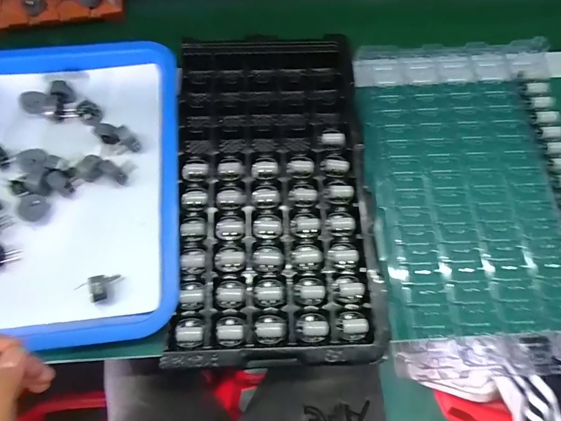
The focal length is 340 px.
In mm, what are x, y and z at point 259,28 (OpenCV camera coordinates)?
(-79, -663, 1231)

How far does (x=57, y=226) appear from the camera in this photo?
1.177 ft

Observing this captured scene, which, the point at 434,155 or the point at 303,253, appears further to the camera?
the point at 434,155

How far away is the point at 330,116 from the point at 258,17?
1006mm

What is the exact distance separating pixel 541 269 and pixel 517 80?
0.23 m

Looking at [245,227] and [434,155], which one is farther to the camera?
[434,155]

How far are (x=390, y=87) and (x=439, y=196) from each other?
0.14m

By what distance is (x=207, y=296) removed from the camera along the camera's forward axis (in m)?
0.32

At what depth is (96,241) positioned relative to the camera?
0.39 metres

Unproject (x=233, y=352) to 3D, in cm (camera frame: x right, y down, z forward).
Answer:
(-4.2, 12.4, 29.4)

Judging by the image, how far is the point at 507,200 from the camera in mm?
362

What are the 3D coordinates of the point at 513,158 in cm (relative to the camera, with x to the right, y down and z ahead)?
(25.7, -5.8, 38.0)

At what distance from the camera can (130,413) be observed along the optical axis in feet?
1.44

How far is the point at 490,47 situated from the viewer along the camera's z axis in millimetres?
427

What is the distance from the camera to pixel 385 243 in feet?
1.14

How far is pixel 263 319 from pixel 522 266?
26.0cm

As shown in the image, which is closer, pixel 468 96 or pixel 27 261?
pixel 27 261

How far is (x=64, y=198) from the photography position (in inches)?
14.12

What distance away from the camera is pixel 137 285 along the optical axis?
445 millimetres

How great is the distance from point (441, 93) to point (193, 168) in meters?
0.30

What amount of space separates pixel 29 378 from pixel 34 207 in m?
0.17
